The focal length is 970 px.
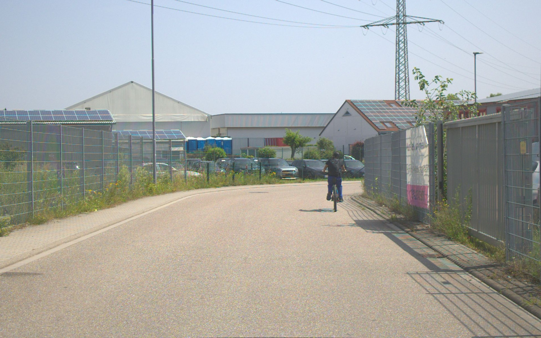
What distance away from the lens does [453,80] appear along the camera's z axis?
21027mm

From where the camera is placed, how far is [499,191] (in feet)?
49.0

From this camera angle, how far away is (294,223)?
20.6 metres

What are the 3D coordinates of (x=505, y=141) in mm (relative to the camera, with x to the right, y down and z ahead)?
(3490, -348, 14203)

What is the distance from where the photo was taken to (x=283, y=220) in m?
21.9

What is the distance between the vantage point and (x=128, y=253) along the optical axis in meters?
14.3

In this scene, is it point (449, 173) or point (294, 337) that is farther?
point (449, 173)

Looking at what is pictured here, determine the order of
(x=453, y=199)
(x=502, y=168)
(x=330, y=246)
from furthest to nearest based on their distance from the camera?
(x=453, y=199) → (x=330, y=246) → (x=502, y=168)

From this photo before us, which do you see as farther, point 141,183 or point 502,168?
point 141,183

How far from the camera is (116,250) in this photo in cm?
1482

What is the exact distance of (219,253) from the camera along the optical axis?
14475 mm

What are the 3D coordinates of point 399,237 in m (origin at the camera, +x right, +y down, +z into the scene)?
(2.38, 1.30, 17.62)

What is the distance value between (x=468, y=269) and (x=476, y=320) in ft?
12.6

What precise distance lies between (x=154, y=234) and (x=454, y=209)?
5.56 metres

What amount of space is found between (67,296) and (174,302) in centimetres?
114

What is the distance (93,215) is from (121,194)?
206 inches

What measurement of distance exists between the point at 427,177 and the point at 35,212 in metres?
8.25

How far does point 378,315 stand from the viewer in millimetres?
9064

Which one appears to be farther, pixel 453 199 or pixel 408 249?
pixel 453 199

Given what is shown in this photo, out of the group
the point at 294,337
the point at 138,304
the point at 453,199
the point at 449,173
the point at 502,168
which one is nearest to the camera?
the point at 294,337

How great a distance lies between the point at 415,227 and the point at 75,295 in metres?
10.6

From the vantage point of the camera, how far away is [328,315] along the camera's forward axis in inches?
356

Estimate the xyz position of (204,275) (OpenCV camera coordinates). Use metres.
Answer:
(-0.79, 1.34, 11.85)
